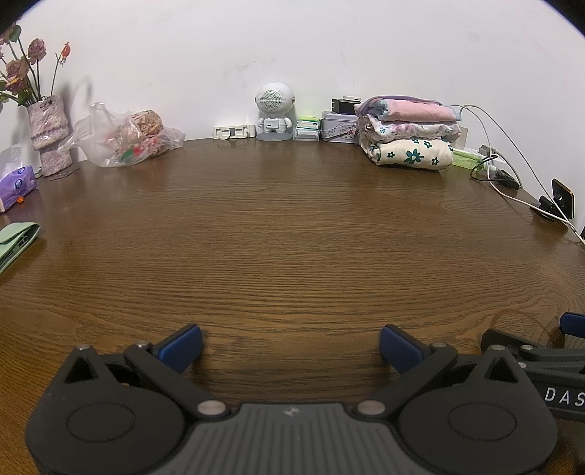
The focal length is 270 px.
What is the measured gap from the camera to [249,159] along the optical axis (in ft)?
1.422

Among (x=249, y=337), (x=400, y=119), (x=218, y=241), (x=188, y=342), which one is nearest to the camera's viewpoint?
(x=188, y=342)

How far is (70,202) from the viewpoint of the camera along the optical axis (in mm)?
334

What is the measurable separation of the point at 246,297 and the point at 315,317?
5.0 cm

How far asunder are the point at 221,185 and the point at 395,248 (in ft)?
0.778

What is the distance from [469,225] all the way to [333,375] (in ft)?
0.837

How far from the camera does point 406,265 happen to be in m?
0.214

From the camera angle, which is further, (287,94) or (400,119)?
(287,94)

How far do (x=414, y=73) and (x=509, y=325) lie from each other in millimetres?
604

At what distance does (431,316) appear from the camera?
0.170 metres

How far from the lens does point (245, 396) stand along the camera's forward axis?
12.8cm

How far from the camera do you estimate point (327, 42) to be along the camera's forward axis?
1.508ft

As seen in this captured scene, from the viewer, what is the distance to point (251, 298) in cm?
18.4

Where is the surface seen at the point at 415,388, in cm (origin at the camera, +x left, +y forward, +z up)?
(-3.4, 6.5, -3.6)

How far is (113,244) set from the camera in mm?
235

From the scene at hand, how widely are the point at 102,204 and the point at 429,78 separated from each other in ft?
2.372

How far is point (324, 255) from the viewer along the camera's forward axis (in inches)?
8.79

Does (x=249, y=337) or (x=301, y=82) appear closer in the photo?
(x=249, y=337)

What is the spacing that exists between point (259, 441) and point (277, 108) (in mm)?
587

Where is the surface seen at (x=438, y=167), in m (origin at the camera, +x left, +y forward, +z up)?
(-0.248, 0.402, 0.164)

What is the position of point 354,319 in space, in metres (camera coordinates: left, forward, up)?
(-0.038, 0.170, -0.037)

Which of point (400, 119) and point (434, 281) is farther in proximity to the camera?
point (400, 119)

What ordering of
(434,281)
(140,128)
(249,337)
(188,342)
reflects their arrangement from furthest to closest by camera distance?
(140,128) → (434,281) → (249,337) → (188,342)
